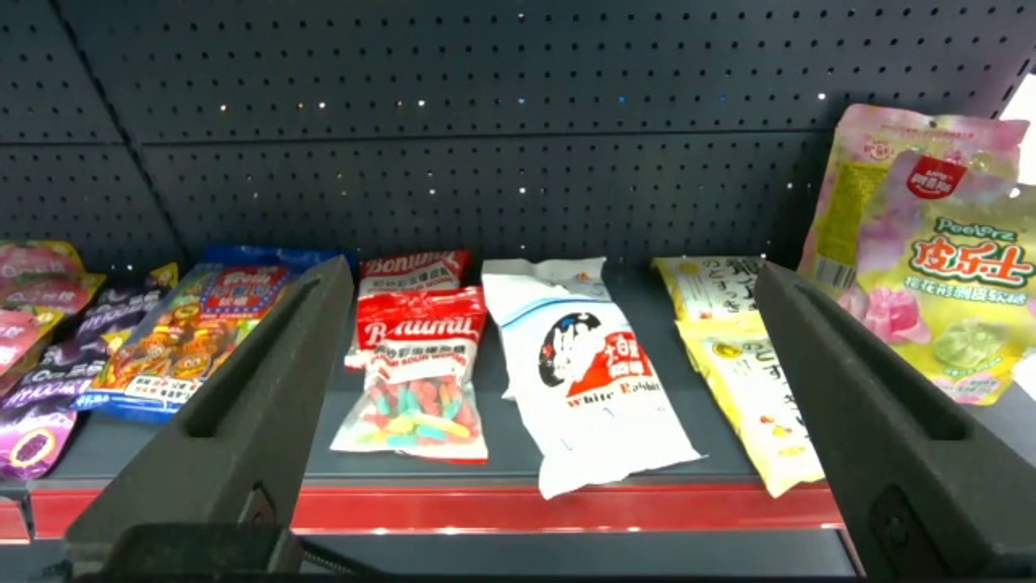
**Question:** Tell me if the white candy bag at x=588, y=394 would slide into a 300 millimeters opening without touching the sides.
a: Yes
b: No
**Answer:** a

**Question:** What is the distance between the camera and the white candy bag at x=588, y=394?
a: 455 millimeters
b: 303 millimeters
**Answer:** a

